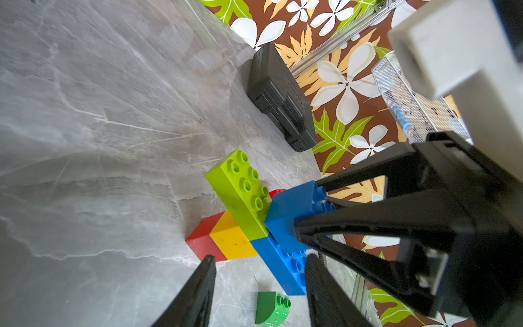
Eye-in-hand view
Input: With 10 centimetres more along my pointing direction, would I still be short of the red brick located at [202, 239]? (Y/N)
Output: N
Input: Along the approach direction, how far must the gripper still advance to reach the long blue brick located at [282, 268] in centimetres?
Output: 3.4
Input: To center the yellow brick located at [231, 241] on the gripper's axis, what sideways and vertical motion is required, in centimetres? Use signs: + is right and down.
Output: -2.4, 4.0
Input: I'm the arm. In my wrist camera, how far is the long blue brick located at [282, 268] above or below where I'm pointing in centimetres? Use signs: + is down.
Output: 5.2
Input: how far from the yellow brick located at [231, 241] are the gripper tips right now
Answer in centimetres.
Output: 6.9
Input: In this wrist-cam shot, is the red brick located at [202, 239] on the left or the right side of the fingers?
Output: left
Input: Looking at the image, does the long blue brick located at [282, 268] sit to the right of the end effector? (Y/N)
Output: Y
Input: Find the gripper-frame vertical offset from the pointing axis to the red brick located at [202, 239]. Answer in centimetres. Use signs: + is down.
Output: 5.1
